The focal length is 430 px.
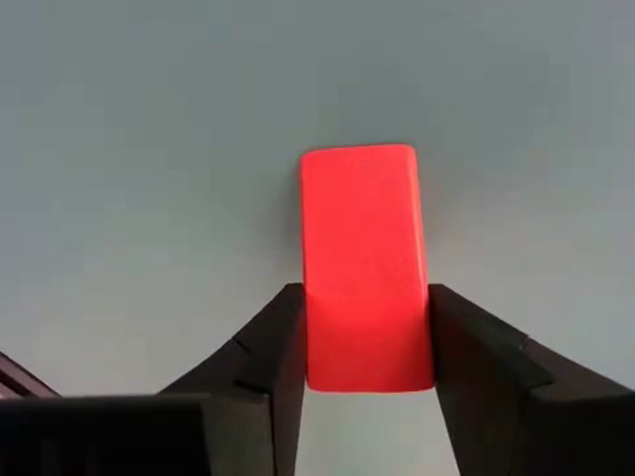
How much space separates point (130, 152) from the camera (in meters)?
0.119

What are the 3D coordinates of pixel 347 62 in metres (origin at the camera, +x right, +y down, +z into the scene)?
(0.007, -0.041, 0.102)

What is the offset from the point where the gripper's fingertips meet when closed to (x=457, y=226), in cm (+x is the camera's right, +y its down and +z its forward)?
(2.5, -2.1, 1.2)

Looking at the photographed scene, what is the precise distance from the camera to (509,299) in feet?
0.431

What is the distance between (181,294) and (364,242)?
0.226 ft

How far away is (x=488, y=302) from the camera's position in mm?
132

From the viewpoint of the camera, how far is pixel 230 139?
0.114 metres

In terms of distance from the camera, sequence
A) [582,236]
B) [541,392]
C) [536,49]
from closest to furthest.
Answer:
1. [541,392]
2. [536,49]
3. [582,236]

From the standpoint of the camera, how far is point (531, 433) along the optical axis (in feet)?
0.197

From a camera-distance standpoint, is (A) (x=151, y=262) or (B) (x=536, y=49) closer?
(B) (x=536, y=49)

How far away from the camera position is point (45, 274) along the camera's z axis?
0.468ft

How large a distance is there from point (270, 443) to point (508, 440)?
0.037 m

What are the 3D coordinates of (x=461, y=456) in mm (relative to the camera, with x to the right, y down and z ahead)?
(29, 43, 85)

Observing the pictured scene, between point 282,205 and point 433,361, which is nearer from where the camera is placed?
point 433,361

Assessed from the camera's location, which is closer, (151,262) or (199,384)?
(199,384)

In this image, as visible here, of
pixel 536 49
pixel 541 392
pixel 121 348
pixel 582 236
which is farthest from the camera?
pixel 121 348

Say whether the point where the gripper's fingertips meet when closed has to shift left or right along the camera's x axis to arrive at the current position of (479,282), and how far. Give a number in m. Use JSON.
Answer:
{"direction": "right", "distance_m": 0.034}

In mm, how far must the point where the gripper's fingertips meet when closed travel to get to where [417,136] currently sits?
45

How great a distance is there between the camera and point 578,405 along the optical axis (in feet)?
0.168

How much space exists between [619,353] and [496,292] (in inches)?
1.98

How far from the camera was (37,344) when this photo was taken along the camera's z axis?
160 mm

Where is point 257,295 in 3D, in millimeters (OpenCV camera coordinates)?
(-19, 18, 139)

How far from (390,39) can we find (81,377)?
160 mm

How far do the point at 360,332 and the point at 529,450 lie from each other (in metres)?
0.046

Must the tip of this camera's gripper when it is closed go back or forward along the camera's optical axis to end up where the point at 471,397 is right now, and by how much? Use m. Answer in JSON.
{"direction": "back", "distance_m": 0.031}

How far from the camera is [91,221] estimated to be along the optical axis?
0.131 meters
